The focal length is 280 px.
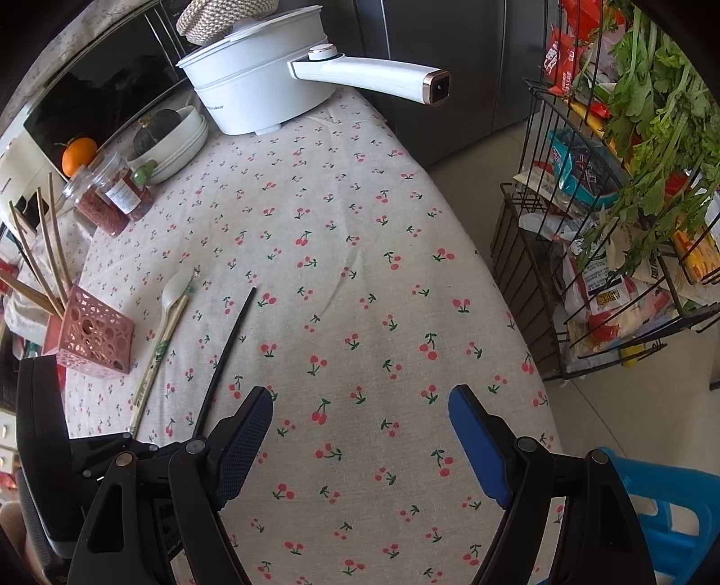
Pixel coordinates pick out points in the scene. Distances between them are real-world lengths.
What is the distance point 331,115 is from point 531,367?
402 mm

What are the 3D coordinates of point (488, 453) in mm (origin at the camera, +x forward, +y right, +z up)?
(74, 40, -44)

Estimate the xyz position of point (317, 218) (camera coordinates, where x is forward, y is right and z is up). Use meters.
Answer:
(0.250, -0.042, 0.093)

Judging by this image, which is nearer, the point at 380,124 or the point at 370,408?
the point at 370,408

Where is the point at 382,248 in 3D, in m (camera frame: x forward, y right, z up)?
(0.223, 0.017, 0.056)

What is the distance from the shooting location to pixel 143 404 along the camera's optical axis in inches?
7.89

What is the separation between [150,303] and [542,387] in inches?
15.21

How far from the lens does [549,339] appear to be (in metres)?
0.286

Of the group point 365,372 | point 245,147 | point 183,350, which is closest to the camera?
point 365,372

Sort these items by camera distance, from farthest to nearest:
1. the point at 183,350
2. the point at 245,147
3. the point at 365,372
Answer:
the point at 245,147 > the point at 183,350 > the point at 365,372

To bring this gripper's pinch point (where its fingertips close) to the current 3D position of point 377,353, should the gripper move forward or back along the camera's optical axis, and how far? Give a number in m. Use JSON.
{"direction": "forward", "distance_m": 0.061}

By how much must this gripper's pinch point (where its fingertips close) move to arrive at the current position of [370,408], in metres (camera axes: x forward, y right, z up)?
(0.046, 0.004, -0.024)

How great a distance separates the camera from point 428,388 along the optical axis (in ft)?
0.568

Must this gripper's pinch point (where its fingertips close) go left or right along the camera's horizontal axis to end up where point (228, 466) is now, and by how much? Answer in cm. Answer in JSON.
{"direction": "left", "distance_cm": 4.2}

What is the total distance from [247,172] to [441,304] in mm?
294

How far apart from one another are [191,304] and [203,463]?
0.218m

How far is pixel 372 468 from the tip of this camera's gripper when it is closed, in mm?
67

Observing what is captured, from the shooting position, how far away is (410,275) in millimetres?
209

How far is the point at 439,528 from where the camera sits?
134 mm

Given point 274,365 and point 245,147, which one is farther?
point 245,147

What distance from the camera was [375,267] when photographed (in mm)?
217

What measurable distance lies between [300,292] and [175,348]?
5.45 inches

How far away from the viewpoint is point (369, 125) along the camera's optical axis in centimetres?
30.2

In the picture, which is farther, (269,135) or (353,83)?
(269,135)

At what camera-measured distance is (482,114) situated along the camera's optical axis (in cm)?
56.5

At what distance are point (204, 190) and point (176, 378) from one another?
25.5cm

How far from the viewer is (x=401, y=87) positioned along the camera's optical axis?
0.628 feet
